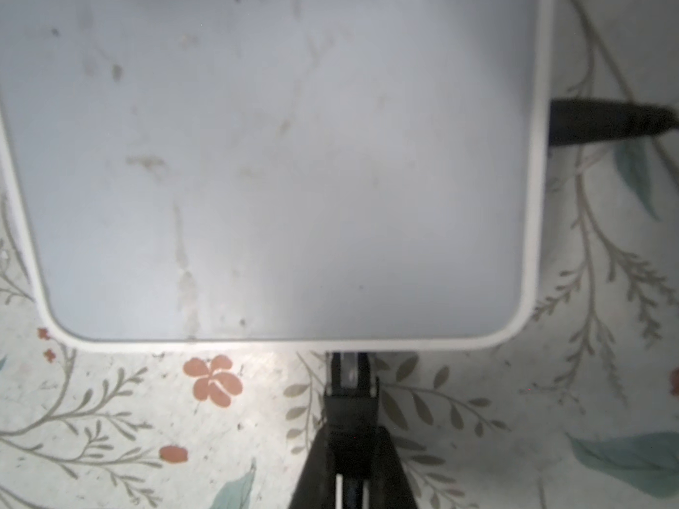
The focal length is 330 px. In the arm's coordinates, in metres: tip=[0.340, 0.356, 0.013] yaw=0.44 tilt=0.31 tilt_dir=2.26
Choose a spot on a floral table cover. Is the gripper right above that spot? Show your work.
Floral table cover: pixel (106, 429)
Where the gripper would land: (350, 440)
Error right in the image: about -0.077 m
Error up in the image: about -0.001 m
Image right, in the arm's axes = (cos(yaw), sin(yaw)) = (cos(0.44), sin(0.44)) = (0.905, 0.426)
Image up, in the arm's axes = (-sin(yaw), cos(yaw)) = (-0.426, 0.905)
Move = error right * image right + error up * image up = -0.077 * (0.905, 0.426) + (-0.001) * (-0.426, 0.905) = (-0.069, -0.034) m
Goal = tip + move = (0.340, 0.356) + (-0.069, -0.034) = (0.271, 0.322) m
Distance to move = sqrt((-0.069)^2 + (-0.034)^2) = 0.077 m
Lined up (within 0.02 m)? 0.077 >= 0.02, so no
